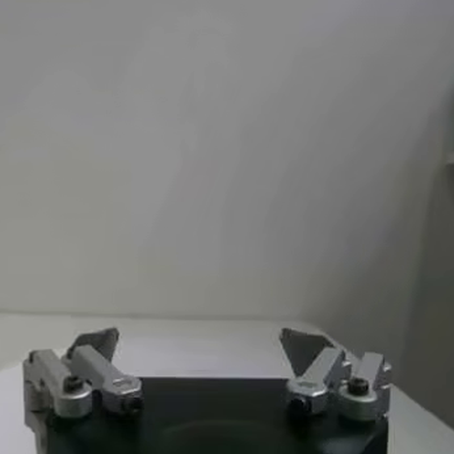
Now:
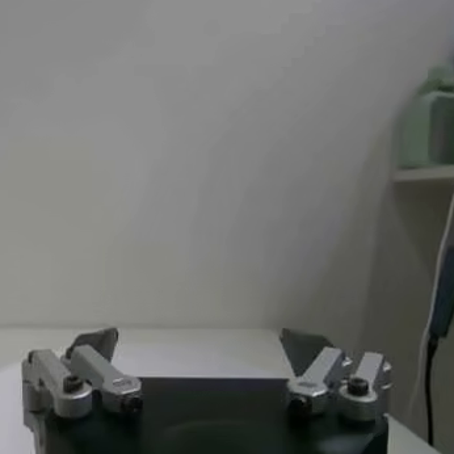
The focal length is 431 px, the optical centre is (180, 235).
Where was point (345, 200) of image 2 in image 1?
[393, 185]
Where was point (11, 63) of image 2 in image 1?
[39, 44]
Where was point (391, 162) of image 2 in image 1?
[446, 143]
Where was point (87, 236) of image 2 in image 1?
[117, 223]
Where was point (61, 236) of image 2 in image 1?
[90, 223]
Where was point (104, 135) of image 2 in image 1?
[134, 118]
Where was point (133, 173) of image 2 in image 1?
[164, 158]
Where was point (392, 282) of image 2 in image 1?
[445, 275]
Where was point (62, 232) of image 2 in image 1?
[91, 219]
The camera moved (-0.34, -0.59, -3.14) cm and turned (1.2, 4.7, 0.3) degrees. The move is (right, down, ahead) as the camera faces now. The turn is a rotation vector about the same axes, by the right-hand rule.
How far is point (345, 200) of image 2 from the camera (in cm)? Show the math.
In image 1: (393, 185)
Lens distortion: small
Corrected for the turn = (393, 185) rotated by (-1.2, -4.7, -0.3) degrees = (350, 195)
Parallax in x = 350 − 345 = 5 px, too small to triangulate
Depth by eye ≈ 74.6 cm
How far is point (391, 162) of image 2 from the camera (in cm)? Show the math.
In image 1: (446, 143)
Lens distortion: small
Corrected for the turn = (446, 143) rotated by (-1.2, -4.7, -0.3) degrees = (398, 155)
Parallax in x = 398 − 391 = 7 px, too small to triangulate
Depth by eye ≈ 75.6 cm
